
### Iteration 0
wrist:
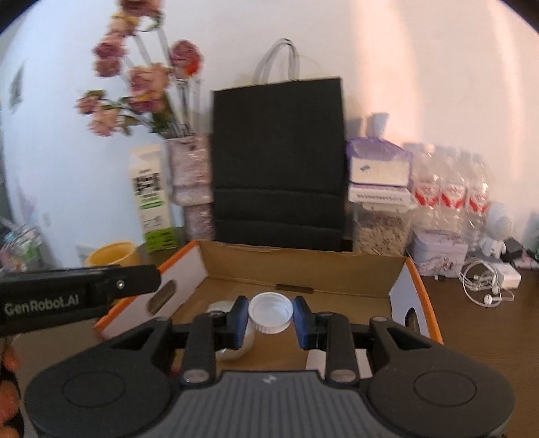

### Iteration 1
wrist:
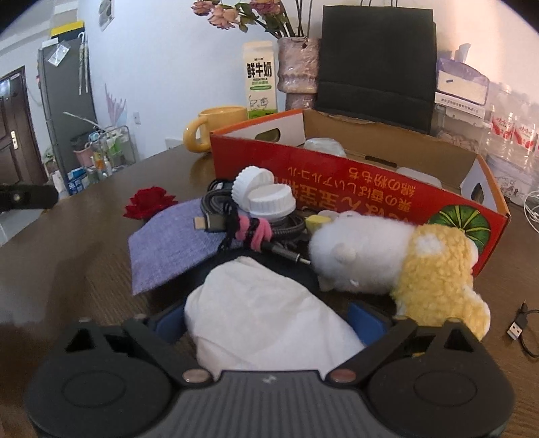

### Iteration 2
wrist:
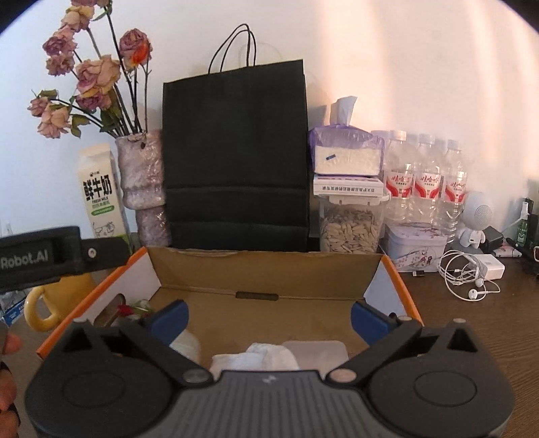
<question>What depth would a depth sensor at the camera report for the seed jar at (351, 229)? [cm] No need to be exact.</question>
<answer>Depth: 38 cm.</answer>
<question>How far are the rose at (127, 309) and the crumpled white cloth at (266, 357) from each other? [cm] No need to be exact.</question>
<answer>Roughly 19 cm.</answer>
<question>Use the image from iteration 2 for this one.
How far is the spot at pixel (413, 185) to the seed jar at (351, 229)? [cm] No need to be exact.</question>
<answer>It's about 16 cm.</answer>
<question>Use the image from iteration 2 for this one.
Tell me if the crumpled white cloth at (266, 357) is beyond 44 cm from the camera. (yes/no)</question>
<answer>No.</answer>
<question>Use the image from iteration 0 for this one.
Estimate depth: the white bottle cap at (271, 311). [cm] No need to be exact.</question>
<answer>Roughly 12 cm.</answer>
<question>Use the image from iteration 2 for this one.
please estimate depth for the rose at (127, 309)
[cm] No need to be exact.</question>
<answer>Roughly 26 cm from the viewpoint.</answer>
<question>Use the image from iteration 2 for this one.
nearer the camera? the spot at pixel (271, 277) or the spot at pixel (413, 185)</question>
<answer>Should be the spot at pixel (271, 277).</answer>
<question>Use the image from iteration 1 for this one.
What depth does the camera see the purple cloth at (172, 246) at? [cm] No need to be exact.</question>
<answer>Somewhere near 18 cm.</answer>
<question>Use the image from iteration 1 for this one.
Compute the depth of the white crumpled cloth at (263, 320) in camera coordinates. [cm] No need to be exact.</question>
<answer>11 cm from the camera.</answer>
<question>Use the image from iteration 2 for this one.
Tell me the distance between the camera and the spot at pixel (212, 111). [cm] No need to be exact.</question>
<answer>That's 36 cm.</answer>
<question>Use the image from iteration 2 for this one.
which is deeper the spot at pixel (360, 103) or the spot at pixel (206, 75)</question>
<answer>The spot at pixel (360, 103) is further.</answer>
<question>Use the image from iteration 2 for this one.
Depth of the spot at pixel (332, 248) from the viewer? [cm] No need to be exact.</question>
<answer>40 cm.</answer>
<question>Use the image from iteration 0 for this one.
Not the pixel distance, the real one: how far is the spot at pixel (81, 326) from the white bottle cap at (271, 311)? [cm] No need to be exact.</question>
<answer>Roughly 37 cm in a straight line.</answer>
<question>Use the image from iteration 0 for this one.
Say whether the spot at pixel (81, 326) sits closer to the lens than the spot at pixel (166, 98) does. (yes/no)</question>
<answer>Yes.</answer>
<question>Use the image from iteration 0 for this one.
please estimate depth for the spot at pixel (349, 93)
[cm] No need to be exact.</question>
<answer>Somewhere near 43 cm.</answer>
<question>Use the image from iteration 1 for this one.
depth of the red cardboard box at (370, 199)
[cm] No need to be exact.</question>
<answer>Roughly 21 cm.</answer>
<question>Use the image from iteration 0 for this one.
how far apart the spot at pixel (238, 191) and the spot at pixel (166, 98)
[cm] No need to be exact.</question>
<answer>They're about 24 cm apart.</answer>
